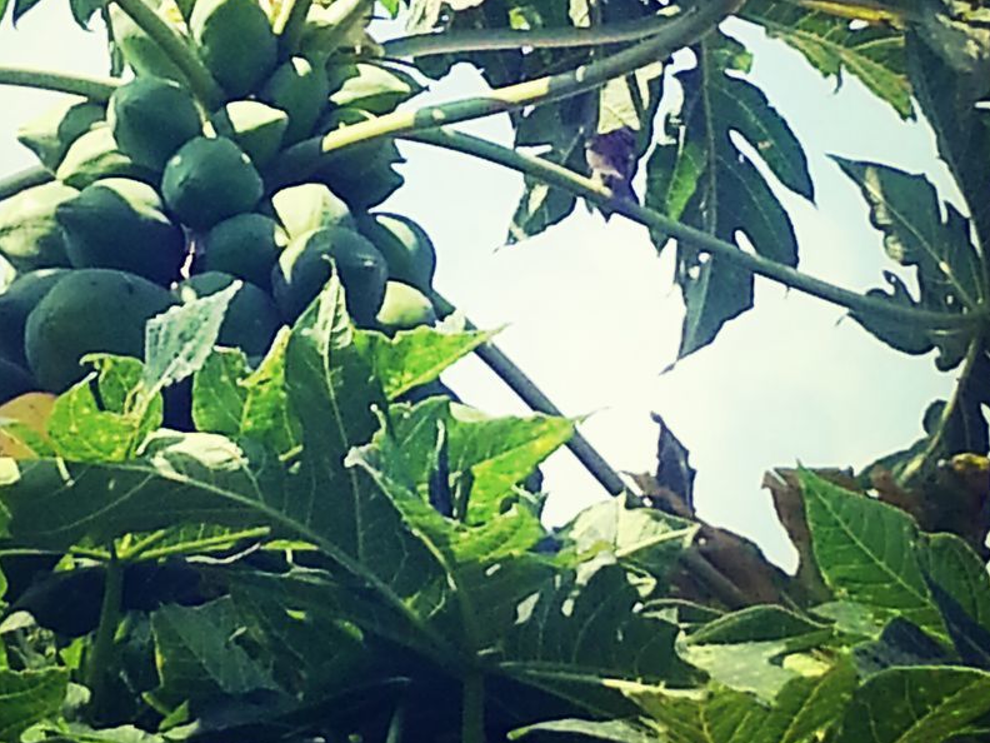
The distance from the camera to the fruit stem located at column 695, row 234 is 2.6 metres.
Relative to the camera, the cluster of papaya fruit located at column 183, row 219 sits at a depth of 2.4 metres.
